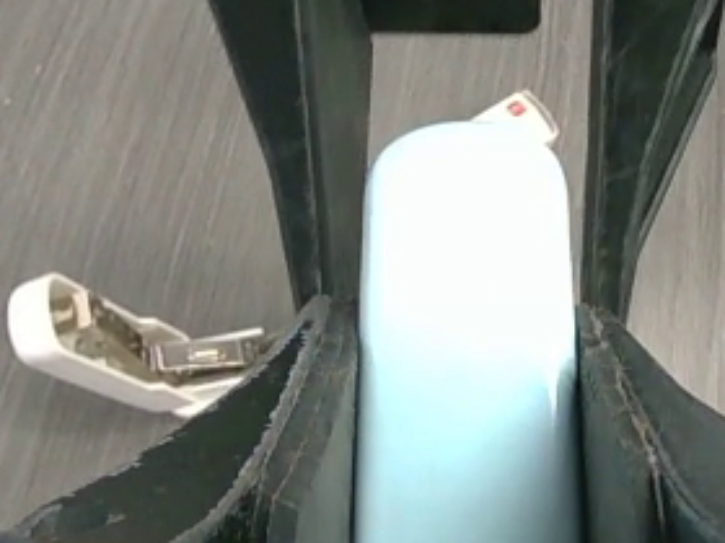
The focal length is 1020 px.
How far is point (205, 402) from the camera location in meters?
0.42

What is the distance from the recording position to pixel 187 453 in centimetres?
9.3

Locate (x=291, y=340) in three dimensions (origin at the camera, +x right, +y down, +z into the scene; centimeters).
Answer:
(-0.8, 0.8, 12.8)

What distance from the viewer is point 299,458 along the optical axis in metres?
0.09

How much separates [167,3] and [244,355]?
201 millimetres

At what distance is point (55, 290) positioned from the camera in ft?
1.13

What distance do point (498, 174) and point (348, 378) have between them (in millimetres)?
33

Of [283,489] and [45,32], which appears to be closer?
[283,489]

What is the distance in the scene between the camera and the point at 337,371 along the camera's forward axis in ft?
0.39

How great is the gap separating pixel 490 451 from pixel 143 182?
383mm

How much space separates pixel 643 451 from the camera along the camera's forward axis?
8.9 cm

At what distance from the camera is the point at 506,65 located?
0.52 metres

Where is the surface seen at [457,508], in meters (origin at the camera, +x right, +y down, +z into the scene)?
(0.011, 0.027, 0.119)

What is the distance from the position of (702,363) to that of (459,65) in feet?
0.63

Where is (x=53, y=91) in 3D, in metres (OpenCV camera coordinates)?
(-0.145, -0.086, 0.496)

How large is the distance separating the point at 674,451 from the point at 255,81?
10.1 centimetres

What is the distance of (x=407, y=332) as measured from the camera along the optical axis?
0.13m

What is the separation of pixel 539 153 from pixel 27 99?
1.335 ft

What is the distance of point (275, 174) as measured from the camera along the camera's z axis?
172 mm
